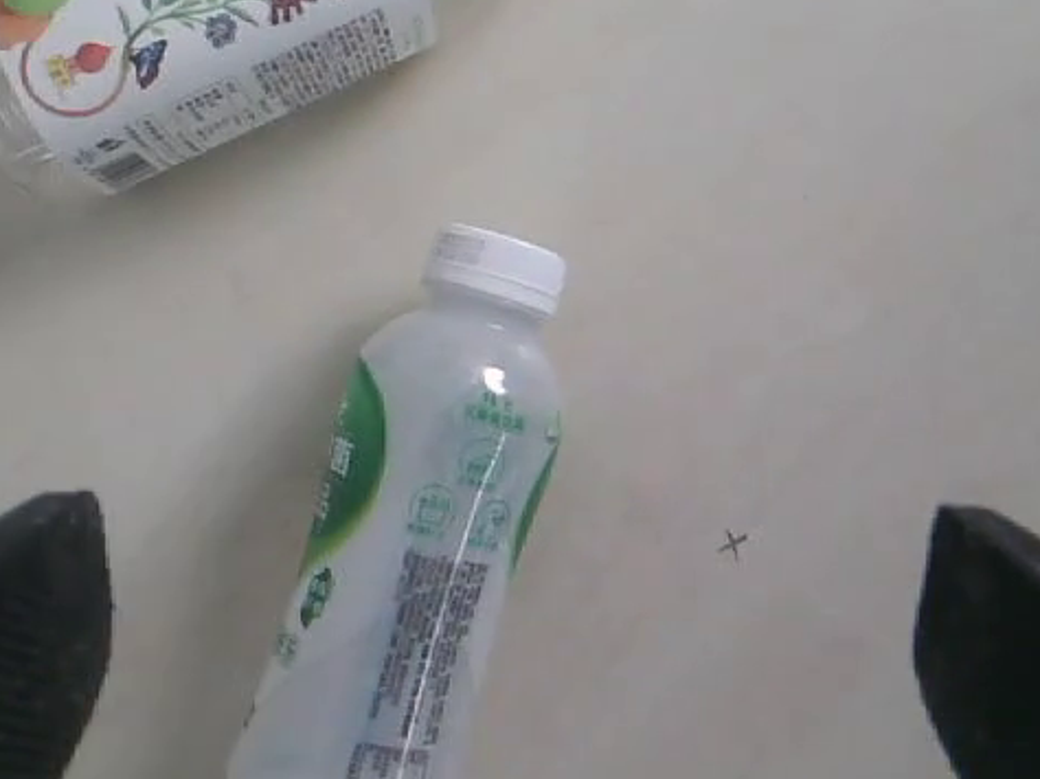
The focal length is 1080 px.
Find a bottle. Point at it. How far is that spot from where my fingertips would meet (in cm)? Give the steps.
Where the fingertips would meet: at (532, 579), depth: about 12.0 cm
Bottle: at (343, 762), depth: about 27.3 cm
Forward = object depth - fingertip depth = 27.3 - 12.0 = 15.3 cm
Right of the fingertips: about -4.5 cm
Down from the fingertips: about 8.6 cm
Total distance = sqrt(forward^2 + right^2 + down^2) = sqrt(15.3^2 + (-4.5)^2 + 8.6^2) = 18.1 cm
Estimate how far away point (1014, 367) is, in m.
0.352
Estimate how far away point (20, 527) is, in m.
0.104
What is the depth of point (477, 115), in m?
0.351
